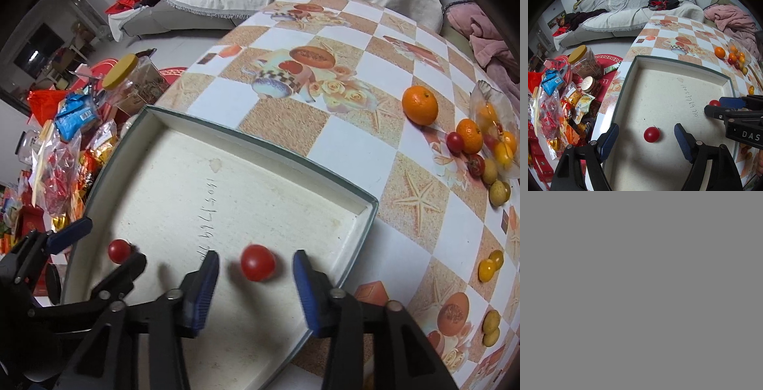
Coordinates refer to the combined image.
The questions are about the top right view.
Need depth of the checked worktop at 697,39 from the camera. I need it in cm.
I'd say 22.4cm.

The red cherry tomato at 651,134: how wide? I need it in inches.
0.9in wide.

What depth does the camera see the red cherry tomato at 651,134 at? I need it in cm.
11.2cm or so.

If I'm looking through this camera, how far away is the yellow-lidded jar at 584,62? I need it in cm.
29.3cm.

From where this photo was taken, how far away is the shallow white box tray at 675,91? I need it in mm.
Its depth is about 156mm.

